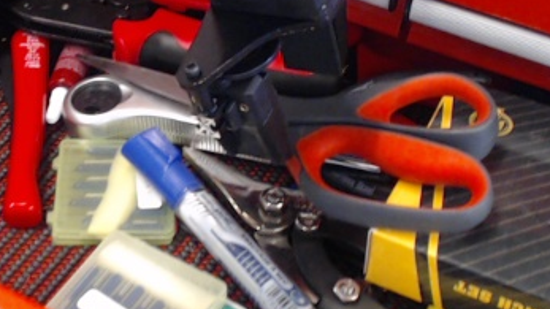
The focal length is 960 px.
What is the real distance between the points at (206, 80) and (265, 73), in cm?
3.1
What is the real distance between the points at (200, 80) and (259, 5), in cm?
3.2
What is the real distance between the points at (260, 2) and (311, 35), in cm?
2.0
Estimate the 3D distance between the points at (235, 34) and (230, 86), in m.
0.026
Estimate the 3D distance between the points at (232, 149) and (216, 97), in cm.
2.6
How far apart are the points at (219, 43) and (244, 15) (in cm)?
1.4
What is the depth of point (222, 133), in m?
0.330
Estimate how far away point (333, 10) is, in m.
0.314
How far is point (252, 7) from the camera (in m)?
0.327
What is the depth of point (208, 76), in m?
0.325
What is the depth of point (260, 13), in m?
0.327
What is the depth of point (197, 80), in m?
0.326
